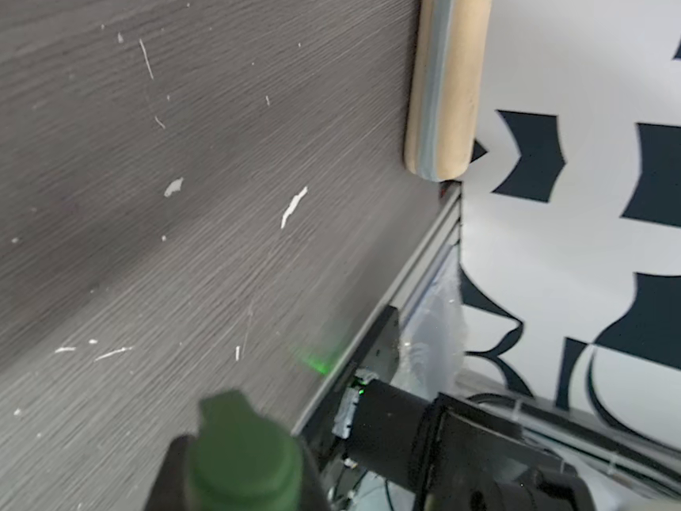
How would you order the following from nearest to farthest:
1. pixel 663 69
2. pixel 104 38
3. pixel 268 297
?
pixel 104 38, pixel 268 297, pixel 663 69

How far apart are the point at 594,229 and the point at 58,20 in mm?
597

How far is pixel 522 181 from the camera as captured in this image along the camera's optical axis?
644mm

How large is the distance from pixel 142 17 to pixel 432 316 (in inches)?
19.99

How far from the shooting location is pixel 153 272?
9.32 inches

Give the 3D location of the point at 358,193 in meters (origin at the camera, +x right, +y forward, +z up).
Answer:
(0.011, 0.423, 0.047)

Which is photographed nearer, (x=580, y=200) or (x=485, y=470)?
(x=485, y=470)

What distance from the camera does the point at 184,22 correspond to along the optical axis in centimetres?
21.7

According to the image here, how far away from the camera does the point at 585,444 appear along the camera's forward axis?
0.744 meters

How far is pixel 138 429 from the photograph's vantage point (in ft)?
0.825

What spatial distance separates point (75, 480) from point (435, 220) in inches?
18.37

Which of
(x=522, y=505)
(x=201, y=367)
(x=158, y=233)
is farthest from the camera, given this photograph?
(x=201, y=367)

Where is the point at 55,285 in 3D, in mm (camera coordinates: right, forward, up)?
(-108, 189, -11)

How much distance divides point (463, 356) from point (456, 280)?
0.426ft

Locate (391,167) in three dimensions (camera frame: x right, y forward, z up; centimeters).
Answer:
(4.1, 47.7, 7.4)

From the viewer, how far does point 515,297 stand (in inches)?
28.53

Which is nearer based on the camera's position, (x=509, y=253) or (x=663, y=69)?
(x=663, y=69)

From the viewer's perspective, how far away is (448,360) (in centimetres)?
71.8

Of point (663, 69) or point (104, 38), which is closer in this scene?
point (104, 38)

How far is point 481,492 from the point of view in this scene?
0.167 m

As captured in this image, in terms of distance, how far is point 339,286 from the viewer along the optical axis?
0.427m

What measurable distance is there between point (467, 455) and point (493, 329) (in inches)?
14.96

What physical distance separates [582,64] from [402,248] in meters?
0.241
